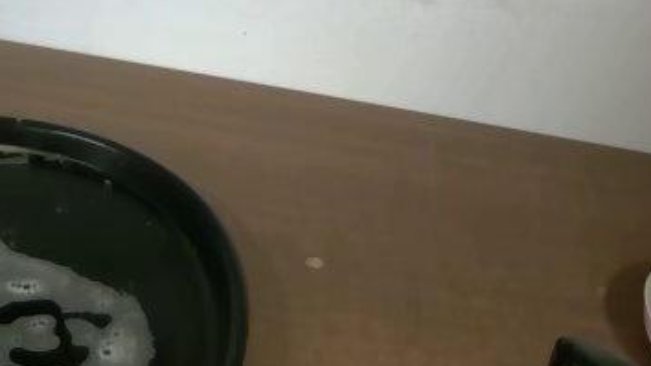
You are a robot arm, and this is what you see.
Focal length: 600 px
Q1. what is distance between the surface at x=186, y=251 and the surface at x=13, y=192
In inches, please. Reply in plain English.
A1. Measured in 3D, the distance from the surface at x=186, y=251 to the surface at x=13, y=192 is 5.1 inches.

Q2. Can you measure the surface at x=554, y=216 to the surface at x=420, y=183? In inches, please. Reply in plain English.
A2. The surface at x=554, y=216 and the surface at x=420, y=183 sit about 4.3 inches from each other.

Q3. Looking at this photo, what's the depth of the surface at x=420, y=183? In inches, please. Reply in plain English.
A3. In camera coordinates, the surface at x=420, y=183 has a depth of 20.2 inches.

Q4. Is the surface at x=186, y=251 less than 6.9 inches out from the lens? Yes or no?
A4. No

